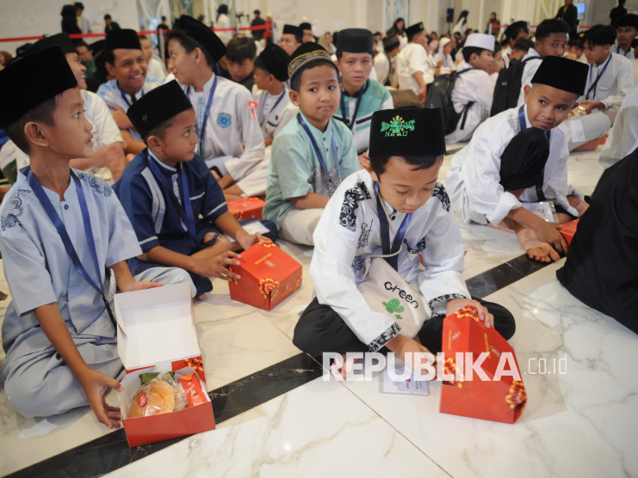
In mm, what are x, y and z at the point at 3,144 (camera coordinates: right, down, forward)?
(-2309, -697, 3163)

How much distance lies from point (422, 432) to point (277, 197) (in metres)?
1.55

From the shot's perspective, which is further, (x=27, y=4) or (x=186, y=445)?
(x=27, y=4)

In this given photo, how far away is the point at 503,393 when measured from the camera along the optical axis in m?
1.20

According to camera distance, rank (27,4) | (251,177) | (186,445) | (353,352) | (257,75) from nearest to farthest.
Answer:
(186,445)
(353,352)
(251,177)
(257,75)
(27,4)

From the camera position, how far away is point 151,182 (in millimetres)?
1893

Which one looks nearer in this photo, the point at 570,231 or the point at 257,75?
the point at 570,231

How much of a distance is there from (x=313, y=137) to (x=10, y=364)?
1.65 meters

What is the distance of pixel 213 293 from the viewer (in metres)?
2.05

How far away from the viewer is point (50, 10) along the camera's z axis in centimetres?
911

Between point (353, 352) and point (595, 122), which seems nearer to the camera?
point (353, 352)

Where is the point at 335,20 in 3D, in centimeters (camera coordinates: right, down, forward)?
(51, -691, 1395)

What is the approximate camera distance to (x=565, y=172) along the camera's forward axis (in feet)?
8.28

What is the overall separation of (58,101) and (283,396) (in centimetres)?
115

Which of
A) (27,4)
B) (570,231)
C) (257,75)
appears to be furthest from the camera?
(27,4)

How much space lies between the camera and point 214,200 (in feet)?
7.14

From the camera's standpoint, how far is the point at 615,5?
9.51 metres

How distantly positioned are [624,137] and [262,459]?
3243mm

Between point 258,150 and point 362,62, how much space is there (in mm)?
965

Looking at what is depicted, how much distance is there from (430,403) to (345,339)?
319 millimetres

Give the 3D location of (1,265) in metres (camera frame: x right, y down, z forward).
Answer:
(-1.73, 0.14, 2.35)

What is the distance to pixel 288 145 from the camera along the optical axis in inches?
89.3

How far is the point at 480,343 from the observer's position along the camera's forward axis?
1.25 m
